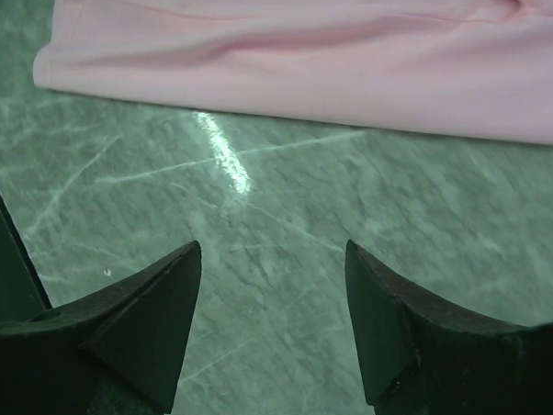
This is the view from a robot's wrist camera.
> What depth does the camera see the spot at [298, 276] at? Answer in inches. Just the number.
10.9
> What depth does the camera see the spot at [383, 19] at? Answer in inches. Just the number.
10.0
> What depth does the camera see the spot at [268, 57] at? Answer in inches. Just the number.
11.0
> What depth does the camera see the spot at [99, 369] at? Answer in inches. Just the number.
2.8
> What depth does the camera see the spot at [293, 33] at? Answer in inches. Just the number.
10.7
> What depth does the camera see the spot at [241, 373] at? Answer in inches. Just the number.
11.5
